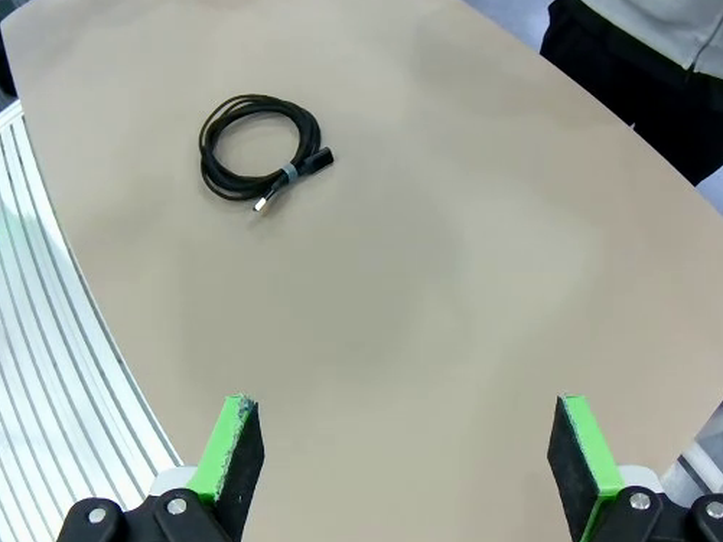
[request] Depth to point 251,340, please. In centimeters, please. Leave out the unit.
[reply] 46.1
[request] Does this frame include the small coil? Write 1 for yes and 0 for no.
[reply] 1
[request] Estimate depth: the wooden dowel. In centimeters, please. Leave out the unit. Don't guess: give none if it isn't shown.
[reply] none
